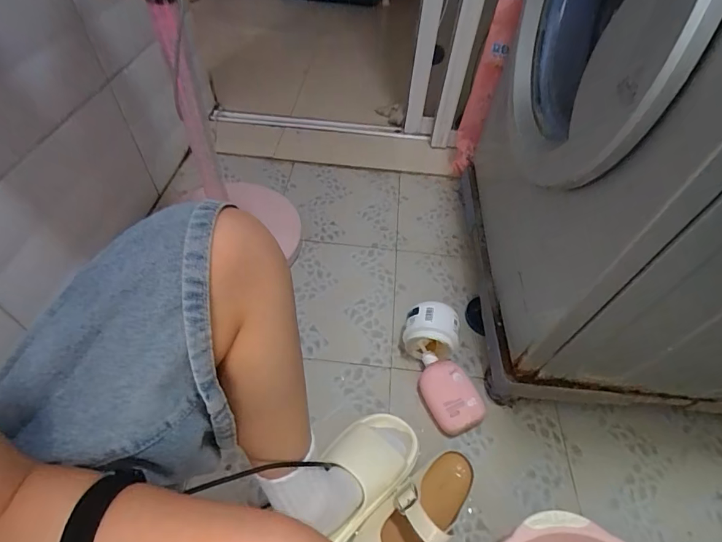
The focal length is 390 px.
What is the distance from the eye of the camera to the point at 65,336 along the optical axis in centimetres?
28.0

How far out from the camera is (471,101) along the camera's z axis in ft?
3.313

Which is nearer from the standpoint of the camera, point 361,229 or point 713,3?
point 713,3

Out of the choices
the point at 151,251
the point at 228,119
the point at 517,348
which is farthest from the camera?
the point at 228,119

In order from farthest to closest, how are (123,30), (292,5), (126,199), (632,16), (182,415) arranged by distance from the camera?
(292,5), (126,199), (123,30), (632,16), (182,415)

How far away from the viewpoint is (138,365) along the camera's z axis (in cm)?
29.4

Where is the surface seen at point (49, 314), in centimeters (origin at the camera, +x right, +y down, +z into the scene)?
(-23.5, 3.3, 29.6)

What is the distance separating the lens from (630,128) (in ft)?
1.216

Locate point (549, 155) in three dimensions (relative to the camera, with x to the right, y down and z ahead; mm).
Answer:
(248, -152, 519)

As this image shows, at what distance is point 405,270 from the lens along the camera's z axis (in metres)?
0.900

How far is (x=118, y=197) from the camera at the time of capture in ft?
3.393

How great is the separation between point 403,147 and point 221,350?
97.1cm

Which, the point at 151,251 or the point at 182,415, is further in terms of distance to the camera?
the point at 182,415

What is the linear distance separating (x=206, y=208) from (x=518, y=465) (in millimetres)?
636

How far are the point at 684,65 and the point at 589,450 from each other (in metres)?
0.607

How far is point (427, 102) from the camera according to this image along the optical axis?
119.4 centimetres

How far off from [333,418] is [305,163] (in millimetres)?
711

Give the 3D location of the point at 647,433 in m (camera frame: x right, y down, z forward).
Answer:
(0.507, 0.288, 0.697)

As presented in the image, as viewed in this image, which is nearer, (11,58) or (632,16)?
(632,16)

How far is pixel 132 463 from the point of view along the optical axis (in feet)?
0.990

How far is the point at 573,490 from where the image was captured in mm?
634

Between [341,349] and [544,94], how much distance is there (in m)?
0.565

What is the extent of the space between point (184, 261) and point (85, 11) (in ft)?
2.272
